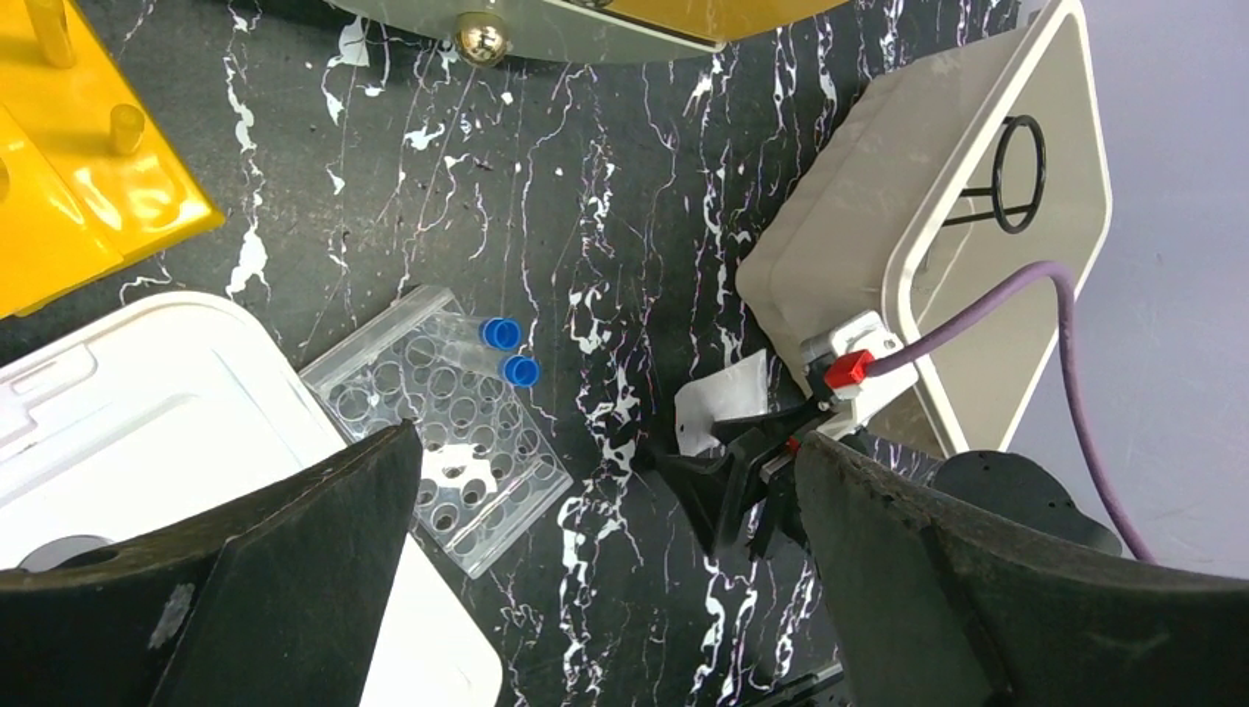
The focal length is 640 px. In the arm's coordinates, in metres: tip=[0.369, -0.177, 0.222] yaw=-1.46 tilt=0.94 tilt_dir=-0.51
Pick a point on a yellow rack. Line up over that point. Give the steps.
Yellow rack: at (89, 177)
Where the gripper would land: (362, 349)
Gap right in the image ~ -0.090 m
Gap up in the image ~ 0.069 m
Image right, in the arm's axes = (cos(yaw), sin(yaw)) = (cos(-1.46), sin(-1.46)) = (0.111, -0.994)
Image up, in the arm's axes = (-sin(yaw), cos(yaw)) = (0.994, 0.111)
Move = gap right * image right + gap up * image up = -0.090 * (0.111, -0.994) + 0.069 * (0.994, 0.111) = (0.059, 0.097) m
New position = tip + move = (0.369, -0.177) + (0.059, 0.097) = (0.428, -0.080) m
Distance to move = sqrt(0.059**2 + 0.097**2) = 0.114 m
Lined up already (within 0.02 m)? 0.114 >= 0.02, so no
